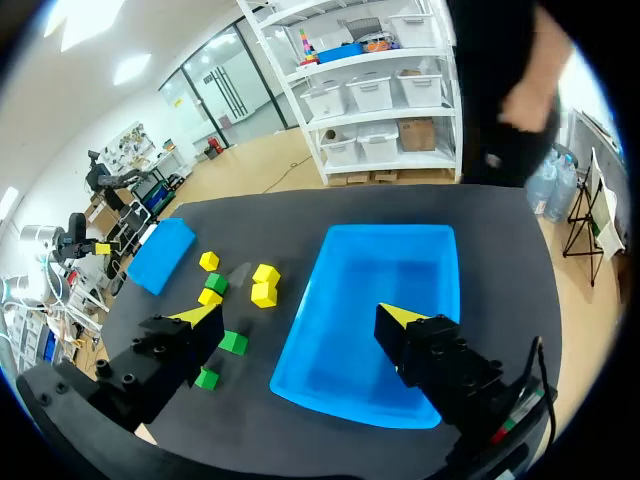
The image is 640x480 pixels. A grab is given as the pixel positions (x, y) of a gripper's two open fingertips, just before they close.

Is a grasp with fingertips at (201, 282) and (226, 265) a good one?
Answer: No

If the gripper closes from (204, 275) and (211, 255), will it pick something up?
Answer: Yes

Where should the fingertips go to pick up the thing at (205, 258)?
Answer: [[200, 272], [224, 256]]

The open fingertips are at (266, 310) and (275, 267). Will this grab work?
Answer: Yes

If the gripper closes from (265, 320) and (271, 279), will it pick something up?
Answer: No

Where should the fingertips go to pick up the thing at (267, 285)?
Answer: [[249, 291], [289, 277]]

